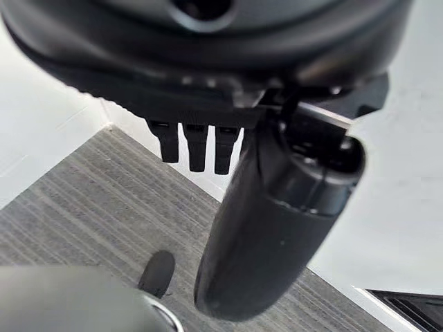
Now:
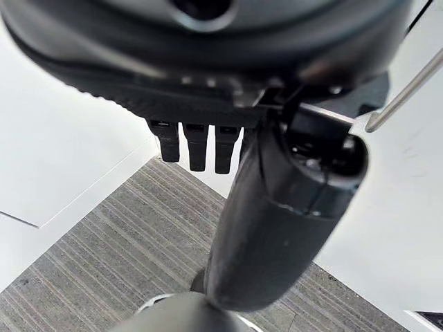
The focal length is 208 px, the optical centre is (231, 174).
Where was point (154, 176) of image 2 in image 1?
[104, 151]
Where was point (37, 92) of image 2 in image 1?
out of view
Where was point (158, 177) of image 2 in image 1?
[109, 152]
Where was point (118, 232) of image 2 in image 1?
[59, 213]
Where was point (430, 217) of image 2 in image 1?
[381, 199]
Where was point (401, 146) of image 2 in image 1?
hidden
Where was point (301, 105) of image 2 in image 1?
on the gripper
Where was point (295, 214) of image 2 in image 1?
on the gripper
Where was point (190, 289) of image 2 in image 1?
[143, 272]
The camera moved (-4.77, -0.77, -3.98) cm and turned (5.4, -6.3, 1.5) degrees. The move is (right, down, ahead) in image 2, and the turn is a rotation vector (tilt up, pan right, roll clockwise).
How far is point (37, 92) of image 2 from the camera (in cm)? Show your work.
Same point in image 1: out of view, so can't triangulate
Depth ≈ 34.4 cm
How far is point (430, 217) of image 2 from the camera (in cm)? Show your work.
Same point in image 1: (381, 199)
Lens distortion: small
With the camera's turn undone = (381, 199) rotated by (-5.4, 6.3, -1.5) degrees = (423, 218)
Parallax in x = 423 - 430 = -7 px, too small to triangulate
Depth ≈ 26.2 cm
